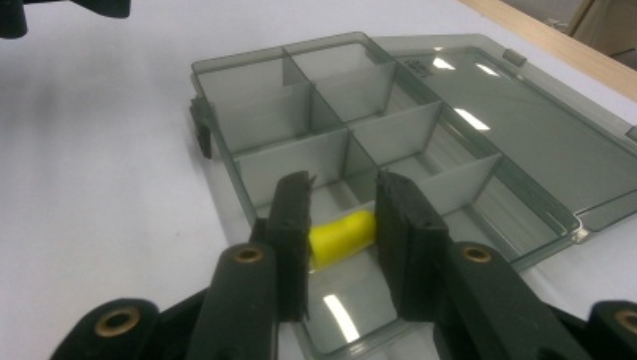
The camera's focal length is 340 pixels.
I want to know how far pixel column 535, row 128 is from the camera.
=> 25.5 cm.
Range to the box at column 294, row 155?
=> 18.3 cm.
What's the distance to the yellow plug at column 342, row 239 from the camera position?
=> 8.9 cm.
Find the distance between pixel column 606, row 51 and the camera.
=> 162.8 cm.
Could you estimate how far pixel column 222, row 190 is from the camera?
=> 21.0 cm.
Which of pixel column 389, row 191 or pixel column 180, row 213 is the shorter distance from the camera?
=> Pixel column 389, row 191.
If I'm looking through this camera, how far away is pixel column 468, row 255?
=> 7.0 cm.
depth of pixel column 226, row 259
=> 6.7 cm.
